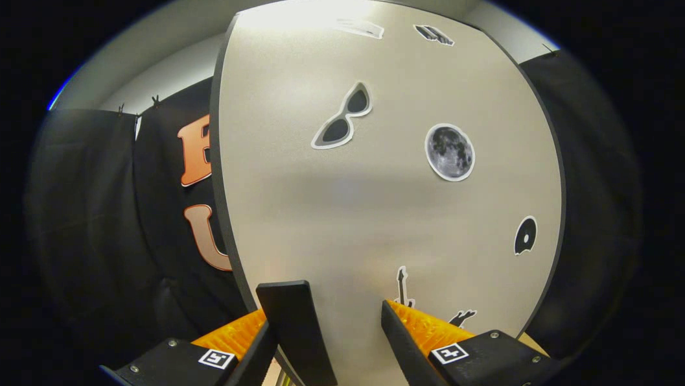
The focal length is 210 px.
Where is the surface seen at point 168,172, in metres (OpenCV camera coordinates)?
(-0.629, -0.113, 0.586)

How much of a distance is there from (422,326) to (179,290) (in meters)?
0.84

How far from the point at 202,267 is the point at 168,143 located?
0.56m

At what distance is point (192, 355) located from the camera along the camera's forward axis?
0.04 m

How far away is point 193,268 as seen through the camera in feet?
1.84

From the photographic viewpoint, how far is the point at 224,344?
2.63 inches

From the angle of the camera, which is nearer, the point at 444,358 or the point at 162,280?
the point at 444,358

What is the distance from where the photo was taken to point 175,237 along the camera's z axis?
0.56 meters

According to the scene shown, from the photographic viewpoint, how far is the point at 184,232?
574 millimetres

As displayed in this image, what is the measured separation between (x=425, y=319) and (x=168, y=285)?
87.1 cm

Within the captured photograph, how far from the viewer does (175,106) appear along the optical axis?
604 millimetres

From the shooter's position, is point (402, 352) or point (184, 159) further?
point (184, 159)

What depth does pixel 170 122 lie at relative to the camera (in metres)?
0.60

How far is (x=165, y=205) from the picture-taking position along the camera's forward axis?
0.57m

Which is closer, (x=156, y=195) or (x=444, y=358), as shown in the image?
(x=444, y=358)

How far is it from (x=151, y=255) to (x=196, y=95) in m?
0.74

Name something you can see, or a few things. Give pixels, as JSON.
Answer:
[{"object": "shoe cabinet door", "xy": [387, 196]}]

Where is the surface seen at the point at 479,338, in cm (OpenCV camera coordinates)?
(6.8, 7.4, 6.0)
